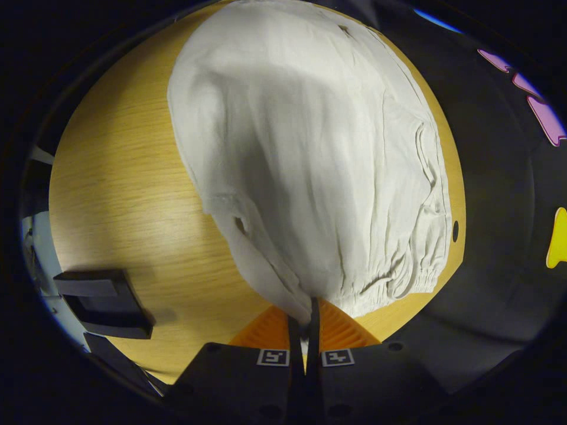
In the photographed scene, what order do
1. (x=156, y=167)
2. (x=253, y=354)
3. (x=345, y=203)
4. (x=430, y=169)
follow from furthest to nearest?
(x=430, y=169) > (x=345, y=203) > (x=156, y=167) > (x=253, y=354)

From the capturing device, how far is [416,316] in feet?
1.275

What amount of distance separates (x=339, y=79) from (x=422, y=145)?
0.176 meters

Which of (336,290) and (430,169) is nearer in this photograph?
(336,290)

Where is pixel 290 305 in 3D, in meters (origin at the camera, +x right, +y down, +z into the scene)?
(0.003, 0.070, 0.111)

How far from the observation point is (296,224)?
132 millimetres

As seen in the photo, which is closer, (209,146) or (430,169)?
(209,146)

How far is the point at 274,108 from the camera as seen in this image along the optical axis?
121 mm

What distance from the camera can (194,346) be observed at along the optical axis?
0.106 m

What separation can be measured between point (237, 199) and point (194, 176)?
0.107ft

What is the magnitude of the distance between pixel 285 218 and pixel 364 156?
102 mm

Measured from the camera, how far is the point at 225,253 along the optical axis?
0.394ft

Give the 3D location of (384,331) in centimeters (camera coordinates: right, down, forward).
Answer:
(15.6, 21.5, 21.1)

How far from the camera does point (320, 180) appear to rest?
13.8 centimetres

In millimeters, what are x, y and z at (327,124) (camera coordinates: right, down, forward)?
(35, -84, 140)

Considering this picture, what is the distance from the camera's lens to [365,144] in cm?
15.8

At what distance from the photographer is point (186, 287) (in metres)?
0.108

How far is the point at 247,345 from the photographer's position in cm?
6.6

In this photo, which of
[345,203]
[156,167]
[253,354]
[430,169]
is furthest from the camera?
[430,169]

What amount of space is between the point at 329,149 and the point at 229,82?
0.101 m

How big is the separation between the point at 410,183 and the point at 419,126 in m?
0.144

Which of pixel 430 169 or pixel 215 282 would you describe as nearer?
pixel 215 282

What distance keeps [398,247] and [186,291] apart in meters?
0.209
